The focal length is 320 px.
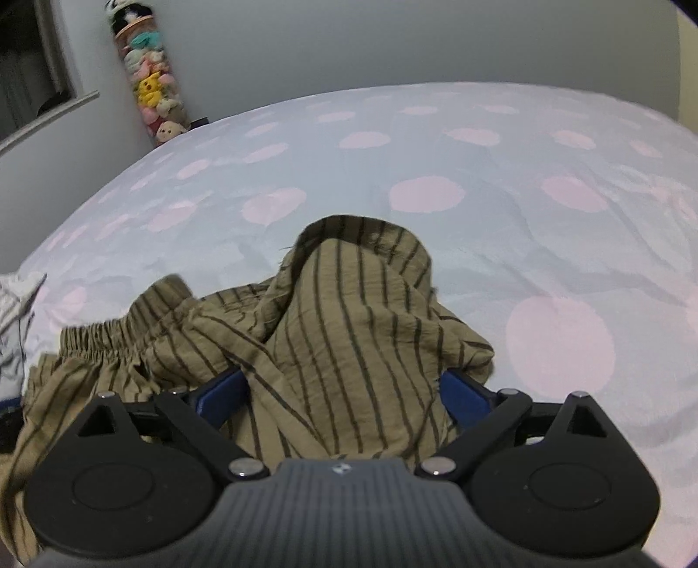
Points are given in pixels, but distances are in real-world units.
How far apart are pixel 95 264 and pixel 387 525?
0.438m

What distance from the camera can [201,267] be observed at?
25.9 centimetres

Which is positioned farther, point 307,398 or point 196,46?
point 196,46

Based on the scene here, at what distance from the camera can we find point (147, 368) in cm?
14.9

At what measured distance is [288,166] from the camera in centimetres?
39.5

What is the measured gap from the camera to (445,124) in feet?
1.421

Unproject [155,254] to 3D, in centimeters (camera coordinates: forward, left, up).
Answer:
(29.5, 20.2, 4.0)

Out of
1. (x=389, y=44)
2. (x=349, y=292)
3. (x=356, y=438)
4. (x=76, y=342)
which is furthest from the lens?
(x=389, y=44)

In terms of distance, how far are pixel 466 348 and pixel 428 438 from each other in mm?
42

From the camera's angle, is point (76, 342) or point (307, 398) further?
point (76, 342)

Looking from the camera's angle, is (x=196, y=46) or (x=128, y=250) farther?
(x=196, y=46)

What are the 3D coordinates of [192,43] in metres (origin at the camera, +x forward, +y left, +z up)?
(1.387, 0.964, 1.546)

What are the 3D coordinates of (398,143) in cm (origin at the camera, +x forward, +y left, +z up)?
(39.0, -6.7, 19.6)

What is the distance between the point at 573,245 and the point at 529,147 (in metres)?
0.215

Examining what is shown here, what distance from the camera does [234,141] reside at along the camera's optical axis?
1.870ft

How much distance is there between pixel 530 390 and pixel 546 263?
4.02 inches

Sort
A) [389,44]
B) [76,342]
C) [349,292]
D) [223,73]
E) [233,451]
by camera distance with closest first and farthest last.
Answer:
[233,451], [349,292], [76,342], [389,44], [223,73]

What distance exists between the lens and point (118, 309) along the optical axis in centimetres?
24.1

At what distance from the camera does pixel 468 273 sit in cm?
20.2

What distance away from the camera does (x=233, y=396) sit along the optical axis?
11.3 cm

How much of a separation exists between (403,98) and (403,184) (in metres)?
0.442

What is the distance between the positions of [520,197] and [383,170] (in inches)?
5.85

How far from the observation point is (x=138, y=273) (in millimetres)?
277
